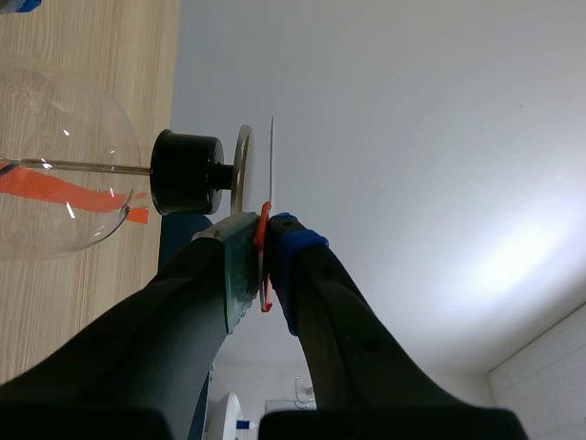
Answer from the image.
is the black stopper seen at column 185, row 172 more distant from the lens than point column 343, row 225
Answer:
Nope
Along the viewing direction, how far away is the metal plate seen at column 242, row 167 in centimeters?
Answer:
16.0 cm
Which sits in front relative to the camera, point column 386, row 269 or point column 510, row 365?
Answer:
Point column 386, row 269
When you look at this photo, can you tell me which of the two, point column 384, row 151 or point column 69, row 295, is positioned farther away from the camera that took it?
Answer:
Point column 384, row 151
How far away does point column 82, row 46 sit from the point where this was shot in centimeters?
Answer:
30.6 cm
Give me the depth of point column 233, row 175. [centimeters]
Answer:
16.0 cm
